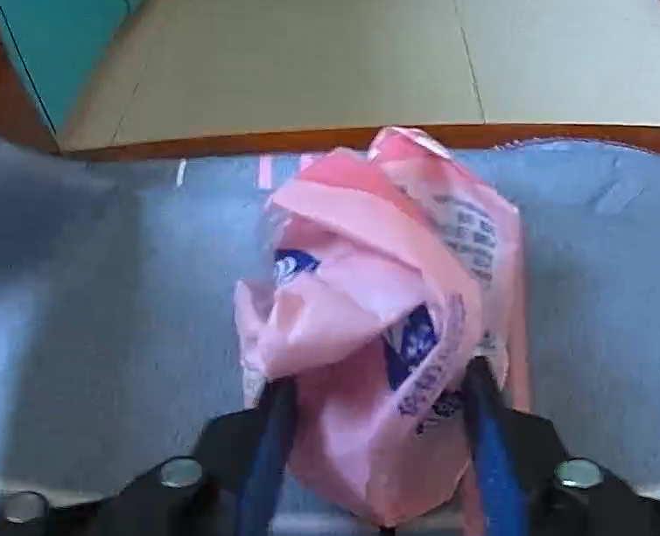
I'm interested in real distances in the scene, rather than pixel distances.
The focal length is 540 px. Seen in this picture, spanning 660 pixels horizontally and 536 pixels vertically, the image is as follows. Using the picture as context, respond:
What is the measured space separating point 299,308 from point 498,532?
55 mm

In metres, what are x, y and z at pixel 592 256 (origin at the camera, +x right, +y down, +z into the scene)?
(0.077, -0.003, 0.145)

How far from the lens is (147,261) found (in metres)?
0.160

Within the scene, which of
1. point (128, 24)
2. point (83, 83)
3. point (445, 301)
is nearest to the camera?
point (445, 301)

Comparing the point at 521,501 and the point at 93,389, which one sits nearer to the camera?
the point at 521,501

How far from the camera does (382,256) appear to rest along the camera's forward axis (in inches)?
4.08

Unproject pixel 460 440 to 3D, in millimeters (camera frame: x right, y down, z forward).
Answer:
(28, 39, 113)

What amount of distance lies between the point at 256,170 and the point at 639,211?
126 mm

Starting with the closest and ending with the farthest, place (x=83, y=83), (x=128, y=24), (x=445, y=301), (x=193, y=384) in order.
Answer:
(x=445, y=301)
(x=193, y=384)
(x=83, y=83)
(x=128, y=24)

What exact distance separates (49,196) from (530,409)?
154mm

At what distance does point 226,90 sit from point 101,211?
2.451 feet

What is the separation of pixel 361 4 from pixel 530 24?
350 millimetres

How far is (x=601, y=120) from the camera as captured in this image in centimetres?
80.5

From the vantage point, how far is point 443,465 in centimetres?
11.3

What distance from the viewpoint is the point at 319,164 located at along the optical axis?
0.120 m

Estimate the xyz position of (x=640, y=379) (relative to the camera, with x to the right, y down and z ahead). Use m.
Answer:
(0.083, 0.031, 0.126)

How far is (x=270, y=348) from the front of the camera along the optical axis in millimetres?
102

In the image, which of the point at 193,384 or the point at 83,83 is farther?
the point at 83,83

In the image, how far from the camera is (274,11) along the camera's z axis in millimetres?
990

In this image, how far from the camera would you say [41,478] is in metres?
0.125

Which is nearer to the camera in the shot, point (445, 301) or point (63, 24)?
point (445, 301)

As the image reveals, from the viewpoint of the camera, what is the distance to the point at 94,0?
2.631 feet

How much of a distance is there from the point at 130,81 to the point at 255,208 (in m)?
0.849
